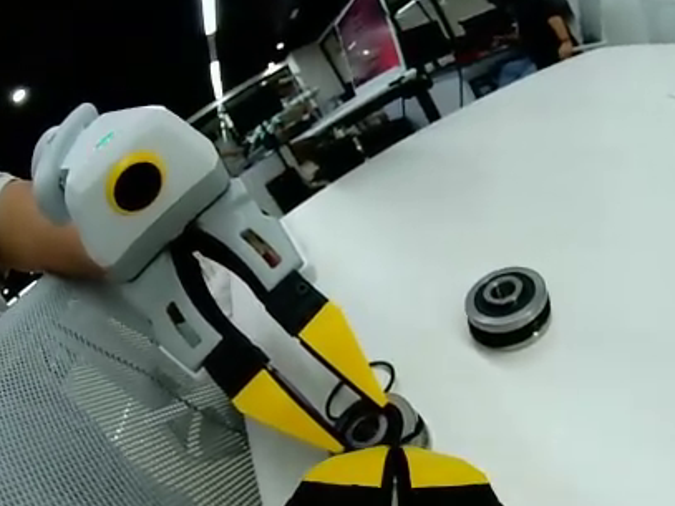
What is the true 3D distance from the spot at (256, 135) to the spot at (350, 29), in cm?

Looks like 259.3 cm.

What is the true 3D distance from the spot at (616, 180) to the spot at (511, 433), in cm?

Looks like 21.1 cm.

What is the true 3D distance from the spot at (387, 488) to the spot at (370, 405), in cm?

Looks like 6.6 cm.

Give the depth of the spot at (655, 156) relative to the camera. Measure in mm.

Roughly 191 mm from the viewpoint.

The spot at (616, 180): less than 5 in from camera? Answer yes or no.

No.

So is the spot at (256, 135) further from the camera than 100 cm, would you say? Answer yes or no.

Yes.

